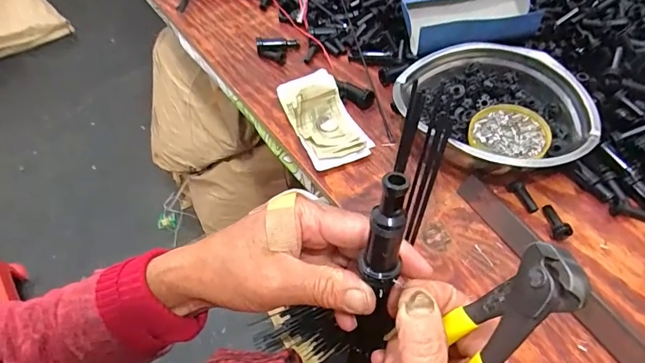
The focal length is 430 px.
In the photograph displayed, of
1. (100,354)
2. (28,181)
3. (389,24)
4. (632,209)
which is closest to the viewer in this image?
(100,354)

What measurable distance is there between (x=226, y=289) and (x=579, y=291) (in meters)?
0.177

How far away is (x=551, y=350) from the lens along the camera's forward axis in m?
0.373

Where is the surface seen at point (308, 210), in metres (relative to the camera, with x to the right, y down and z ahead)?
(-0.008, 0.017, 0.252)

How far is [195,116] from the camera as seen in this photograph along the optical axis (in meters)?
0.984

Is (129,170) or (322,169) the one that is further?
(129,170)

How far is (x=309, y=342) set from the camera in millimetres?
1164

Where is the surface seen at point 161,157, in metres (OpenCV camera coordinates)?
(-0.439, -0.066, 1.164)

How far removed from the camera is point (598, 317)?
378 mm

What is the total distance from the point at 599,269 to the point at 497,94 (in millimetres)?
232

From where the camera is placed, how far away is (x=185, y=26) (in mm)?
735

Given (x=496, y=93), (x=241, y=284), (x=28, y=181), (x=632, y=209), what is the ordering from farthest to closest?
(x=28, y=181) > (x=496, y=93) > (x=632, y=209) > (x=241, y=284)

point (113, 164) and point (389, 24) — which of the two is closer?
point (389, 24)

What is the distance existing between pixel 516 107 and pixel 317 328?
85.7cm

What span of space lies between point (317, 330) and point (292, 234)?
99.0 cm

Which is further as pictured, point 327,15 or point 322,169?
point 327,15

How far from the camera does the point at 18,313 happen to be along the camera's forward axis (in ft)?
1.017

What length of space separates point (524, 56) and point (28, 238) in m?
1.956

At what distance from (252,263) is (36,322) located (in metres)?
0.179

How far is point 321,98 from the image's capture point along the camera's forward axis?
1.823ft

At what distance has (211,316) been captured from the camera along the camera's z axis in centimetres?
115.8

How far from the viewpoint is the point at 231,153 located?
1004mm

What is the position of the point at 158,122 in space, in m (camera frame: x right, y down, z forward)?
(-0.441, -0.159, 1.150)
